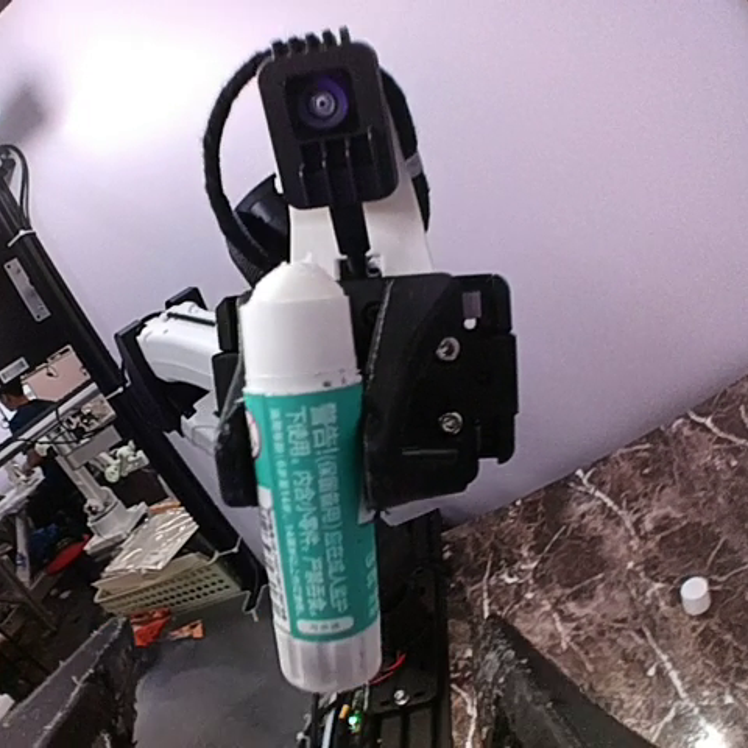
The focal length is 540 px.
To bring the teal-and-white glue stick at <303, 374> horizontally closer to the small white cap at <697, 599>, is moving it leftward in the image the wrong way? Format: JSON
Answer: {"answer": "yes"}
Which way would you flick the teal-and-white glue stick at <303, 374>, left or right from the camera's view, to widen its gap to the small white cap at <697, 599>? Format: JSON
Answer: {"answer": "left"}
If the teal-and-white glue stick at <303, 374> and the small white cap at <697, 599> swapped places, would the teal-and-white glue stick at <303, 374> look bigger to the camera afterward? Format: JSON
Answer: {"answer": "no"}
